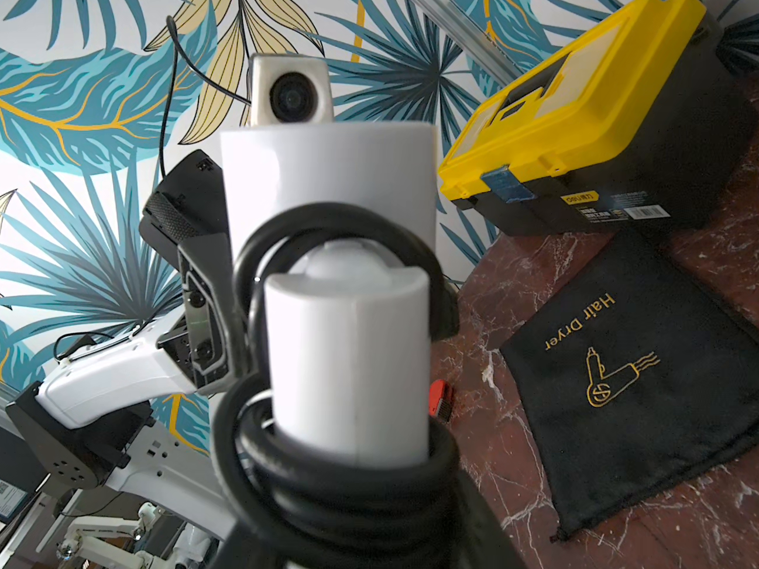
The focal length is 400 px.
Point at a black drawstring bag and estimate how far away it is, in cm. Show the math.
Position in the image: (656, 385)
Edge pixels: (604, 248), (710, 467)
Size in pixels = sqrt((710 - 604)^2 + (467 - 248)^2) = 243 px
Real size ≈ 23.0 cm
Distance = focal length * real size / size in pixels = 400 * 23.0 / 243 = 37.9 cm
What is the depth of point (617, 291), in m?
0.431
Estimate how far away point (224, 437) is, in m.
0.077
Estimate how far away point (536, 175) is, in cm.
46.1
